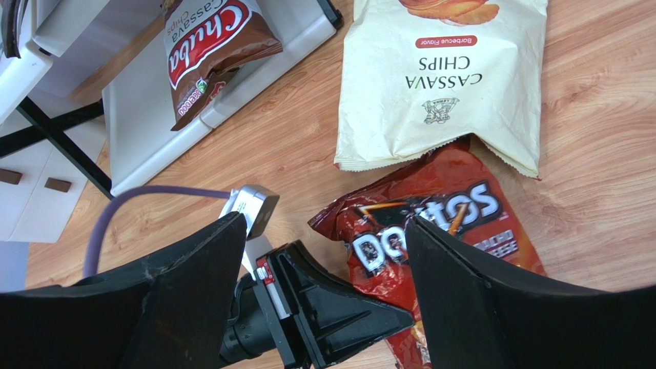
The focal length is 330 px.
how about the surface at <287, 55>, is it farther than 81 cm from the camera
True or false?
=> false
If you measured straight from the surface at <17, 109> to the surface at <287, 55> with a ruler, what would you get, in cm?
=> 45
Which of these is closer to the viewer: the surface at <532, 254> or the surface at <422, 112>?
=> surface at <532, 254>
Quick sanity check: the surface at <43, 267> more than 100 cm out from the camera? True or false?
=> false
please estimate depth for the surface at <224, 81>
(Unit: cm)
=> 42
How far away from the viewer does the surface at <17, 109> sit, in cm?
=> 52
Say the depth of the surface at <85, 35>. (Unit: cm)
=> 68
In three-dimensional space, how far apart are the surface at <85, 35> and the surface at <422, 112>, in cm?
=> 74
